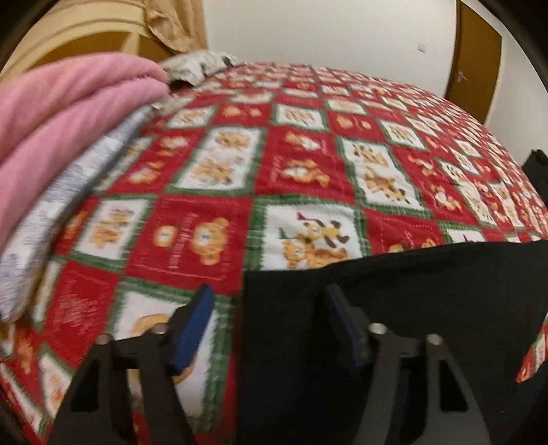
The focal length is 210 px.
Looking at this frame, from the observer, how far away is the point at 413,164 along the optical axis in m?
0.234

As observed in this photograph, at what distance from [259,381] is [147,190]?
208 millimetres

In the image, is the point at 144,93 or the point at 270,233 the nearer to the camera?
the point at 270,233

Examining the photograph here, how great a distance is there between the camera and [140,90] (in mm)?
257

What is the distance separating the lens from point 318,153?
233 millimetres

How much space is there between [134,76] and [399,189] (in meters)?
0.462

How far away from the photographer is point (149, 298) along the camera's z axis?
12.5 centimetres

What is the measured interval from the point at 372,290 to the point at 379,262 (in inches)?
0.76

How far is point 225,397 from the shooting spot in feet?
0.294

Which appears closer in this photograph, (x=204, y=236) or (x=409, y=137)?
(x=204, y=236)

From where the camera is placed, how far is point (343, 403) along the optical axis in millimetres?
78

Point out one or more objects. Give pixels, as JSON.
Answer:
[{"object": "pale printed cloth", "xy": [69, 192]}]

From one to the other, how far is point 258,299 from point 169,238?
93mm

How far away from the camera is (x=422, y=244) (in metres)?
0.152

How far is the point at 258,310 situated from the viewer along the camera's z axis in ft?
0.356

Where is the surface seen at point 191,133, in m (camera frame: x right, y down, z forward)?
(-0.115, -0.152, 0.277)

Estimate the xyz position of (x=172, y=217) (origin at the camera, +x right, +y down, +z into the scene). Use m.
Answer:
(-0.084, -0.014, 0.170)

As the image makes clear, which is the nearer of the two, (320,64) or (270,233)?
(270,233)
